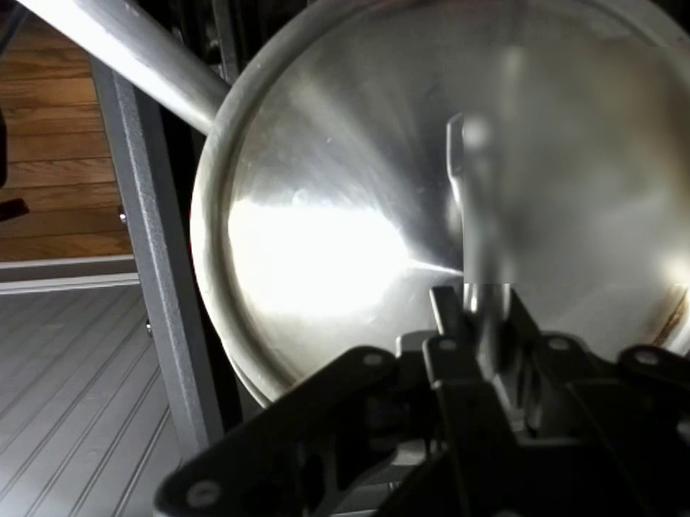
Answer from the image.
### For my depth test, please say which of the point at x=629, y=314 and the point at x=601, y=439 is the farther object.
the point at x=629, y=314

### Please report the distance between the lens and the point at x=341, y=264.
19.0 centimetres

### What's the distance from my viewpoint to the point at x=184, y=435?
38.1 centimetres

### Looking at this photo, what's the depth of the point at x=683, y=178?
17.3 centimetres

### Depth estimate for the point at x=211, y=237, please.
18.9 centimetres

